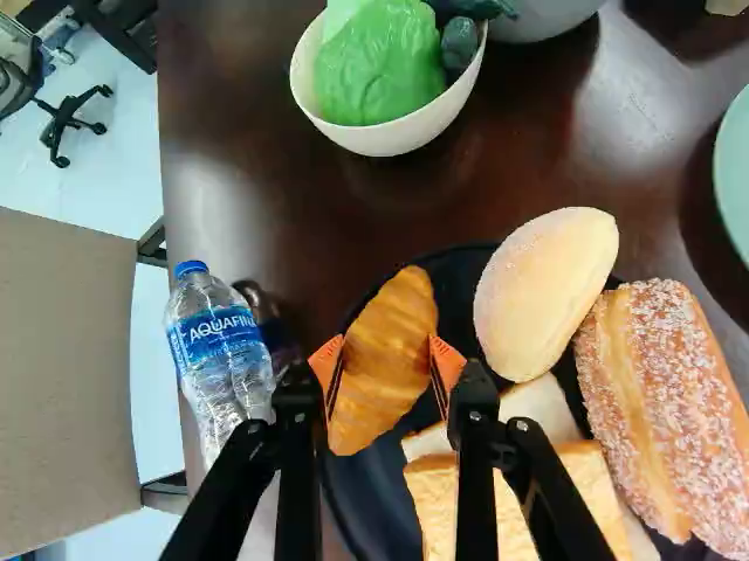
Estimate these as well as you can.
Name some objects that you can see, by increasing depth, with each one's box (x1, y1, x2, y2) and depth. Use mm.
1. sugar-coated bread loaf: [576, 279, 749, 561], 124 mm
2. oval bread roll: [474, 207, 619, 382], 158 mm
3. bread slice: [404, 441, 633, 561], 166 mm
4. bread slice: [401, 372, 582, 462], 171 mm
5. green plastic vegetable: [441, 16, 479, 78], 186 mm
6. green plastic vegetable: [314, 0, 445, 125], 199 mm
7. black plate: [321, 243, 721, 561], 201 mm
8. clear plastic water bottle: [164, 261, 275, 468], 209 mm
9. white bowl: [290, 11, 487, 157], 226 mm
10. white bowl: [488, 0, 606, 43], 226 mm

